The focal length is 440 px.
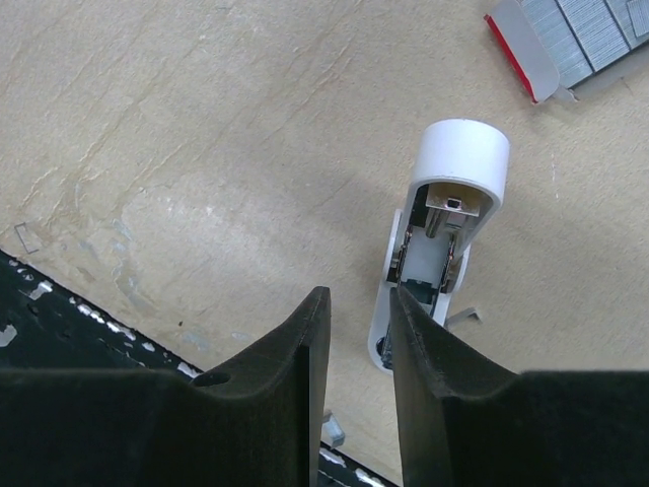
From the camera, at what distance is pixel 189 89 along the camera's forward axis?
0.176 metres

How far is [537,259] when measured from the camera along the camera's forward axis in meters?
0.162

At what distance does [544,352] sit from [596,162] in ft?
0.248

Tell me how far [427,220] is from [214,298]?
0.352 feet

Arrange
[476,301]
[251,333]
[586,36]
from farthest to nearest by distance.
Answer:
[251,333]
[476,301]
[586,36]

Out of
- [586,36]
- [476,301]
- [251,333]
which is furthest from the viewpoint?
[251,333]

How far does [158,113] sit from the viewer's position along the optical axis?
180mm

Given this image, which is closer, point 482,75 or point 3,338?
point 482,75

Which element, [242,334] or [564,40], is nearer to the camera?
[564,40]

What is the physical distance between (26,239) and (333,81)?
0.149m

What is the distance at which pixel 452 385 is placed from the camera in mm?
68

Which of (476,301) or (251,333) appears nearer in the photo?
(476,301)

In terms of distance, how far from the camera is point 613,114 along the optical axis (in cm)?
14.8

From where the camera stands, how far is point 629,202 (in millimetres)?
152

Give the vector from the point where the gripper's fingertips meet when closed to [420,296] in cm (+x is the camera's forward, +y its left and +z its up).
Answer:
(0.6, -2.2, -0.1)

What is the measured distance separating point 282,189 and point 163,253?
59 millimetres

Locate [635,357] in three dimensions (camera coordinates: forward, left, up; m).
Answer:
(0.161, -0.123, -0.045)

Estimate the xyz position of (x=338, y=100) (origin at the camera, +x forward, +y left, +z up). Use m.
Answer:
(0.166, -0.006, 0.053)

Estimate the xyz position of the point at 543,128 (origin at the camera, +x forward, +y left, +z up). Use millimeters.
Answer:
(153, -79, 42)

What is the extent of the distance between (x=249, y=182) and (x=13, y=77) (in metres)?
0.105

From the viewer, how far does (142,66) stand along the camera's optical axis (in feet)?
0.583

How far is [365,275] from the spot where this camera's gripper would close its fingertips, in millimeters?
28

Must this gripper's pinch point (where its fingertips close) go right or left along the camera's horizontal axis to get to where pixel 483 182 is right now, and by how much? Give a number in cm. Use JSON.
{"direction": "right", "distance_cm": 2.3}

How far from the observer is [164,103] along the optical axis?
17.9 cm

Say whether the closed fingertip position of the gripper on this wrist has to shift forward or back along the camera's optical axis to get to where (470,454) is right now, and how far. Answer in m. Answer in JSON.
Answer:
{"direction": "back", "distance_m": 0.097}

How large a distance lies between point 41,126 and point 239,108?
8.5 centimetres

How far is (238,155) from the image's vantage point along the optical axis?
0.177 m
